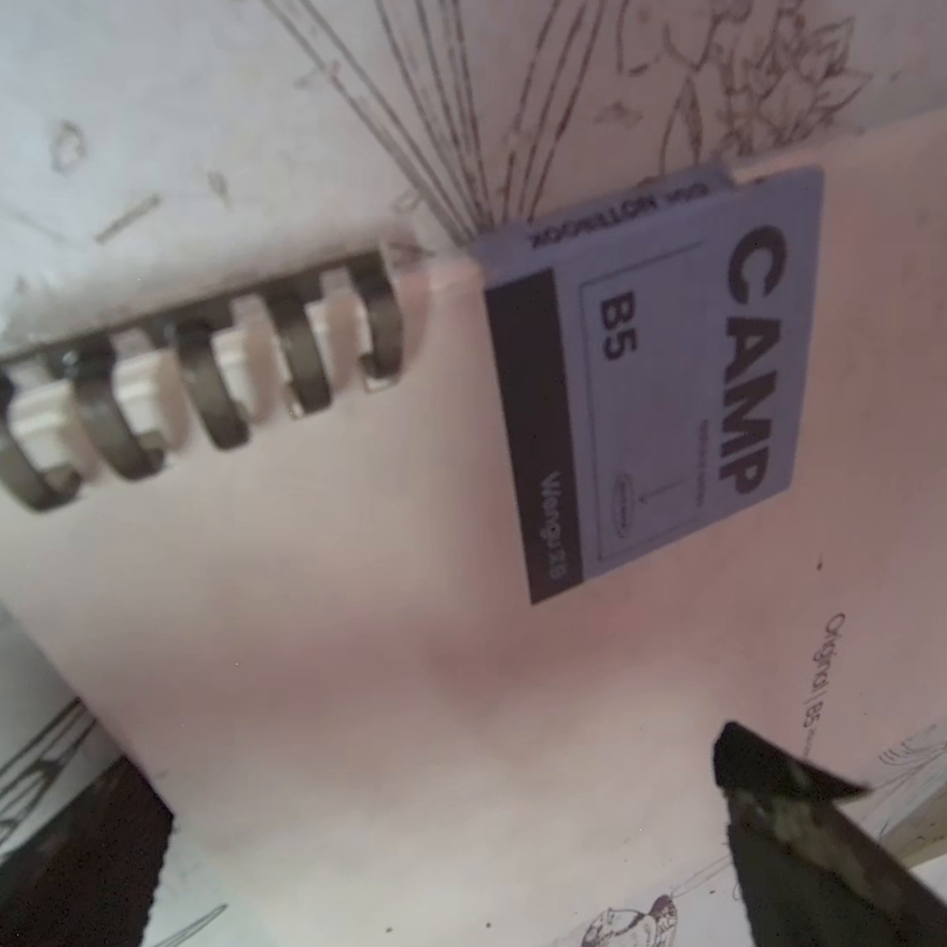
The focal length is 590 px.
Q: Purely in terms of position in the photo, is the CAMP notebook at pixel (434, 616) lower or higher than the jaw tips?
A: higher
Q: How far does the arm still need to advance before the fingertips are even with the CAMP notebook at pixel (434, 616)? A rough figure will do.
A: 0.01 m
